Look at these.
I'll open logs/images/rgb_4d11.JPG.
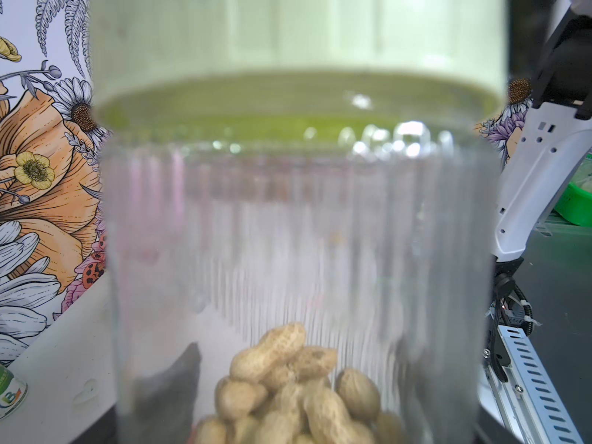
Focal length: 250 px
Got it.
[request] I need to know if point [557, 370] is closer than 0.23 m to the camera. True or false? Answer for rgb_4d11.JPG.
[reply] false
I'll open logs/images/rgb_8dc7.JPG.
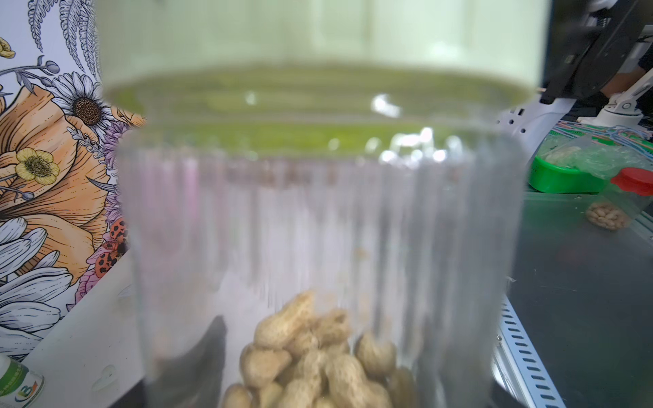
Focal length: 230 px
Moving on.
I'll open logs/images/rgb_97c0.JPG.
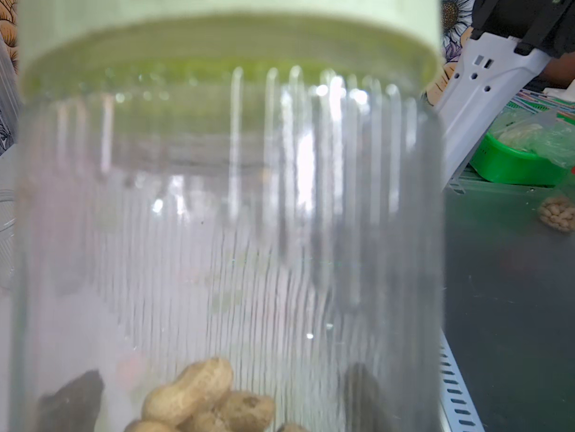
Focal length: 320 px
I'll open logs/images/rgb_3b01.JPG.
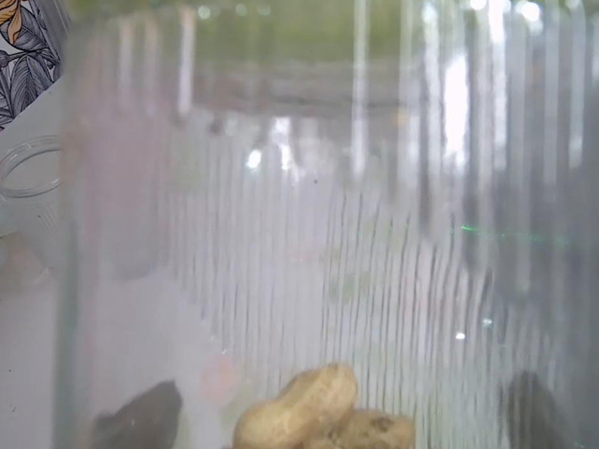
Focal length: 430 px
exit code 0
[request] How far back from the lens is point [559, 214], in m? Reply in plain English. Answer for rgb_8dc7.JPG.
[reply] Depth: 0.608 m.
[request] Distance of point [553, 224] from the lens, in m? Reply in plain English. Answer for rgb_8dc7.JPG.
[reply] About 0.586 m.
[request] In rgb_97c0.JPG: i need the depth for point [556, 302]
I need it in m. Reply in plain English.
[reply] The camera is 0.597 m from point [556, 302].
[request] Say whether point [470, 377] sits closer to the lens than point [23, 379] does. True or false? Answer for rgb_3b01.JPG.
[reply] true
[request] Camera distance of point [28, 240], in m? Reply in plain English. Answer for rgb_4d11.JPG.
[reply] Its depth is about 0.455 m.
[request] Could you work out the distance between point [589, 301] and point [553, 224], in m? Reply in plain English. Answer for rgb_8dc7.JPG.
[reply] The distance is about 0.218 m.
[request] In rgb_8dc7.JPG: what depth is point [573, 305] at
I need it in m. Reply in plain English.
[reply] Roughly 0.424 m from the viewpoint.
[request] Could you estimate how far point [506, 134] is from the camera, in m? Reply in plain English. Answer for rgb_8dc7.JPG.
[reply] I'd say 0.354 m.
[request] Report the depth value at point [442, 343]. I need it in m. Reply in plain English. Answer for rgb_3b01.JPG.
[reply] It's about 0.100 m away.
